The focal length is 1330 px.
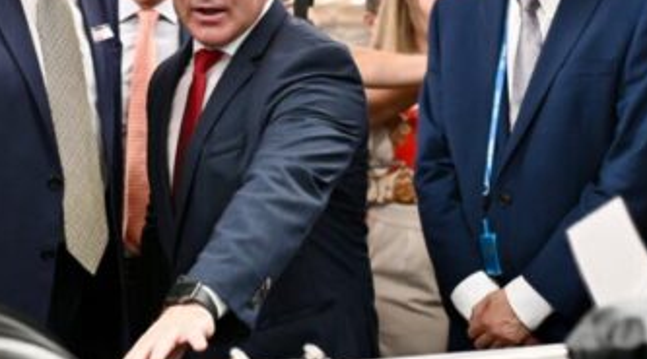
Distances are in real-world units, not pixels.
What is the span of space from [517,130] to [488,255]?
0.67ft

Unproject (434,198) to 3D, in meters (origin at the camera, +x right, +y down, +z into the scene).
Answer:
(0.18, 0.03, 2.20)

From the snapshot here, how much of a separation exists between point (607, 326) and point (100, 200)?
124cm

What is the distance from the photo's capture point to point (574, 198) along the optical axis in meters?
2.09

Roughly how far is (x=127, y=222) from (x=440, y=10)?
65 centimetres

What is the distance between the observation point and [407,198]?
257 centimetres

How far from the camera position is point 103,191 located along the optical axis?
1886mm

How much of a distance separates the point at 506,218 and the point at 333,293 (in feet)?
1.30

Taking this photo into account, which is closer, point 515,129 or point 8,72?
point 8,72

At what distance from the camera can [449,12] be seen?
223cm

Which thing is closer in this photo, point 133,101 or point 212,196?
point 212,196

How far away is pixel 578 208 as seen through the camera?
2.08m

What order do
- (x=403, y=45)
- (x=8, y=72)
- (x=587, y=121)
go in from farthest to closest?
(x=403, y=45) → (x=587, y=121) → (x=8, y=72)

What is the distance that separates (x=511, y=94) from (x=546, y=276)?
1.02ft

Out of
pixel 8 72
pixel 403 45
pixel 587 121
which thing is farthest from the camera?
pixel 403 45

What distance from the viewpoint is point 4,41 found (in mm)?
1767

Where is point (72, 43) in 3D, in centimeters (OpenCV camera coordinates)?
(-35, -19, 187)

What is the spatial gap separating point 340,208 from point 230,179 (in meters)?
0.17

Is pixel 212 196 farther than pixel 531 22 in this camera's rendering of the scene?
No

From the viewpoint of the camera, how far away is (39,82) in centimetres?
179

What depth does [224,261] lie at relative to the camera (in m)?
1.42

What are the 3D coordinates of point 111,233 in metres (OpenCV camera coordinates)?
(-0.30, 0.08, 1.92)

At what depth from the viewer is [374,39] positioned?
3.11 metres
